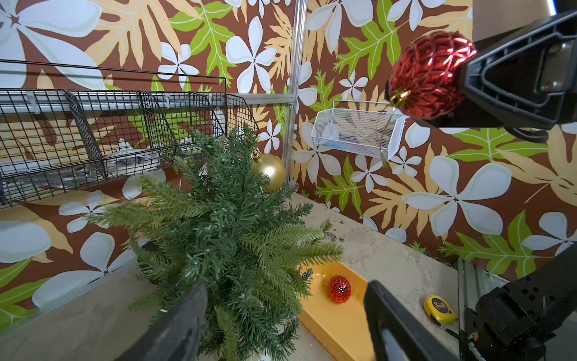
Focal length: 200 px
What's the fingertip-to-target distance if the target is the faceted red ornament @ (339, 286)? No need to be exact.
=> About 44 centimeters
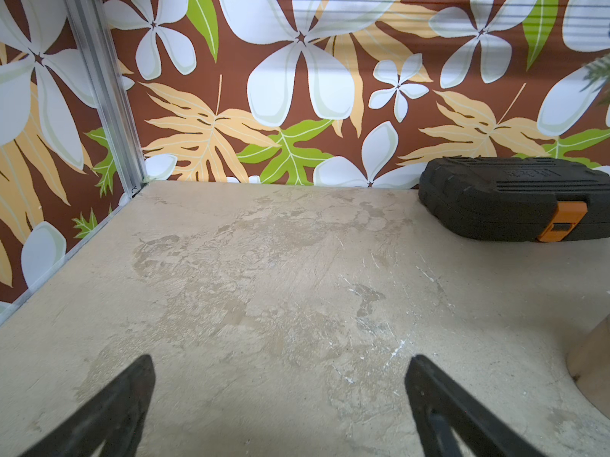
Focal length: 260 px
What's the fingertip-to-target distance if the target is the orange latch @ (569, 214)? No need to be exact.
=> About 43 centimeters
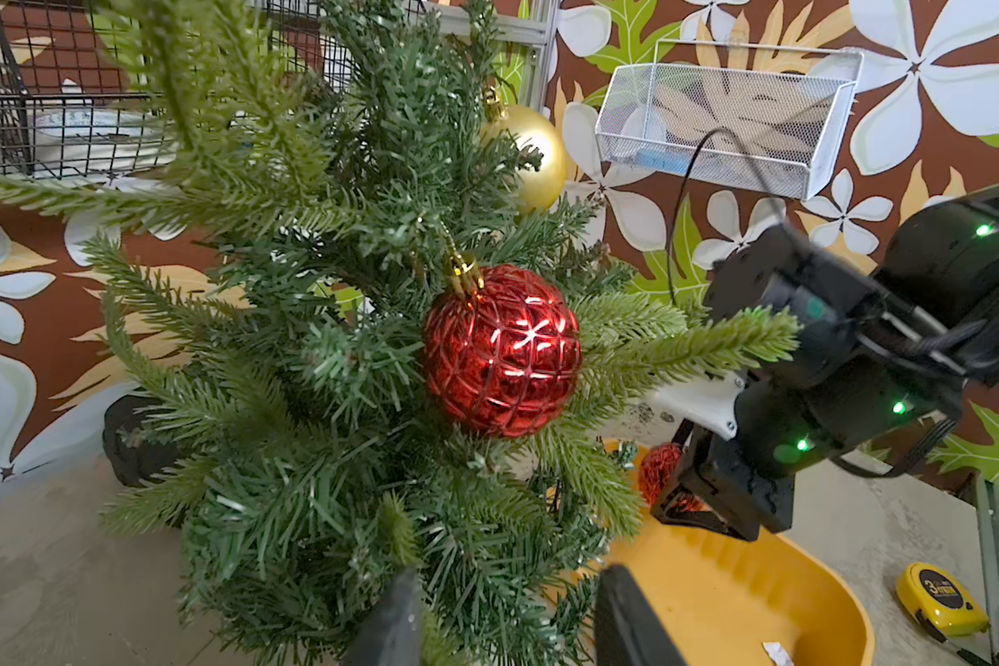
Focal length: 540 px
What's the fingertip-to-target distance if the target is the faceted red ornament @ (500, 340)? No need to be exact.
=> About 8 centimeters
